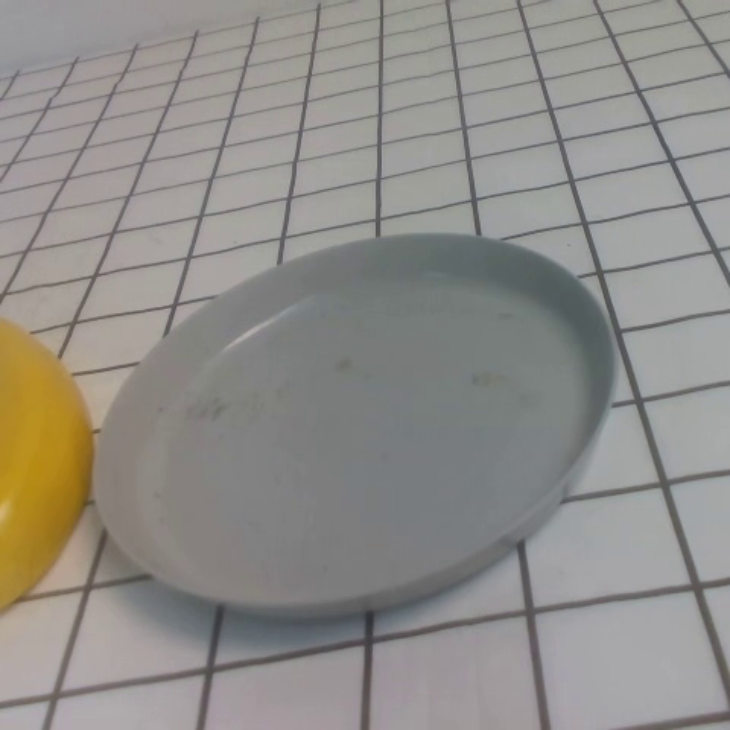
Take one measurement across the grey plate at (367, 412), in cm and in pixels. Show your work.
True span ≈ 18.6 cm
Edges: (103, 525), (611, 332)
Span in pixels = √((611 − 103)² + (525 − 332)²) = 543 px
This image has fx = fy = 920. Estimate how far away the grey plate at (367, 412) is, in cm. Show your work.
Depth = focal length × true span / span in pixels = 920 × 18.6 / 543 = 31.5 cm
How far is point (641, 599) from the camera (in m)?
0.27
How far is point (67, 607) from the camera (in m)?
0.31
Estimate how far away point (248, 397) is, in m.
0.36
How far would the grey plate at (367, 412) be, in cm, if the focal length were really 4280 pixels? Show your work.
Depth = focal length × true span / span in pixels = 4280 × 18.6 / 543 = 146.6 cm
